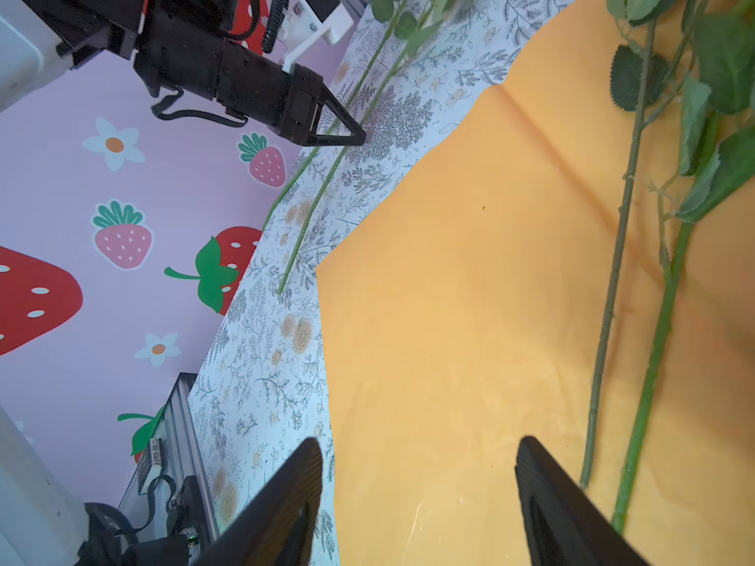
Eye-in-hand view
| TCP approach offset of the paper at <438, 319> (centimetres) | 15.4 |
| the paper at <438, 319> lateral side vs the fingertips | right |
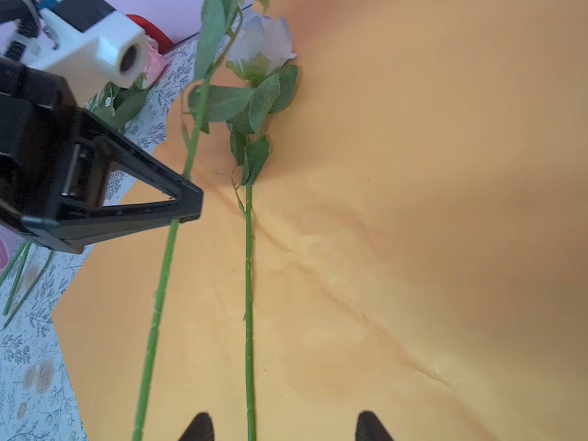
| TCP approach offset of the white rose at <262, 40> (centimetres) | 31.7 |
| the white rose at <262, 40> lateral side vs the fingertips | left |
